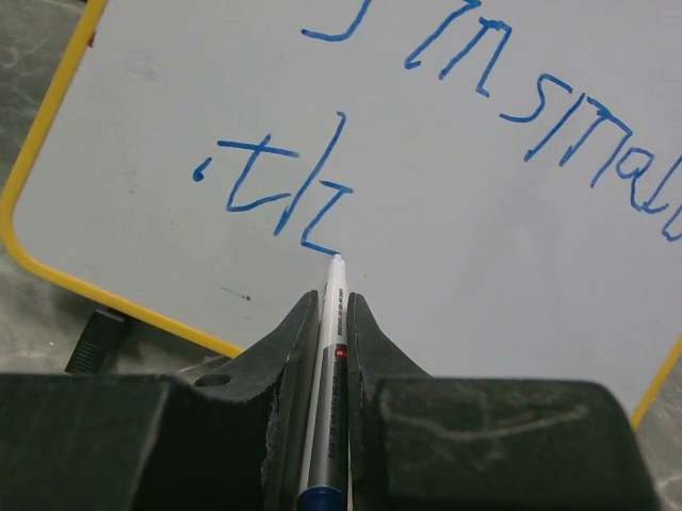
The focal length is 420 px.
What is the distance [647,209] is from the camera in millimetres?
227

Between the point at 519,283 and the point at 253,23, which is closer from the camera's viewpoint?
the point at 253,23

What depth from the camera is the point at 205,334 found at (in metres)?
0.199

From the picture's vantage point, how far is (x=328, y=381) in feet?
0.354

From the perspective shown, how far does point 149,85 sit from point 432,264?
0.152 m

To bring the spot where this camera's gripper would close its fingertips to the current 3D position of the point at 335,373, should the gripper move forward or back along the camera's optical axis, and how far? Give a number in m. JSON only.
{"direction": "back", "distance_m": 0.039}

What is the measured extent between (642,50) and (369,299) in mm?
189

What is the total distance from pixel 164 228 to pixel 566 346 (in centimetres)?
21.8

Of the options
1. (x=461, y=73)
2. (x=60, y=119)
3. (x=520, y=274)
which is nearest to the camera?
(x=60, y=119)

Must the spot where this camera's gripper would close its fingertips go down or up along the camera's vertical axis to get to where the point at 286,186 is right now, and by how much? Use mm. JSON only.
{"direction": "up", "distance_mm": 50}

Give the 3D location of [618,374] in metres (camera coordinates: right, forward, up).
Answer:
(0.156, 0.241, -0.070)

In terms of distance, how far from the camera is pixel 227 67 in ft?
0.597

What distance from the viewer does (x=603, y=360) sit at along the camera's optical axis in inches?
9.34

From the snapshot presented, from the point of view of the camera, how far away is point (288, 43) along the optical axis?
0.605 feet

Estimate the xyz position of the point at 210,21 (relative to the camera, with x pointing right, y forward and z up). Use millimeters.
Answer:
(-60, 178, 100)

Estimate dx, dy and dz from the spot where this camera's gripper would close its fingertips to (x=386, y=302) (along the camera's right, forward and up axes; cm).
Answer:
(2.4, 6.1, -0.6)

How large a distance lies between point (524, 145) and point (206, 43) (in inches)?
6.19

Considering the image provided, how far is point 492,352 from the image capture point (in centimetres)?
22.5

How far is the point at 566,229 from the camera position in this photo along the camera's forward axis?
221 mm

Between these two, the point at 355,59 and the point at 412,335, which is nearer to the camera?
the point at 355,59

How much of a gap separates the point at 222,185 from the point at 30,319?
0.382 feet

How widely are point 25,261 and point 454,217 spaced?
0.196m

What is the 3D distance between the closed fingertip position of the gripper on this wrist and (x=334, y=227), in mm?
60

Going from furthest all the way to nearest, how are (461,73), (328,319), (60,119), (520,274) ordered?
(520,274), (461,73), (60,119), (328,319)

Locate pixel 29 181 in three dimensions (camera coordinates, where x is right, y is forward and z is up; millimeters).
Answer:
(-136, 176, 31)

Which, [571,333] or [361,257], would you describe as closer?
[361,257]

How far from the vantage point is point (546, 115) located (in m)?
0.209
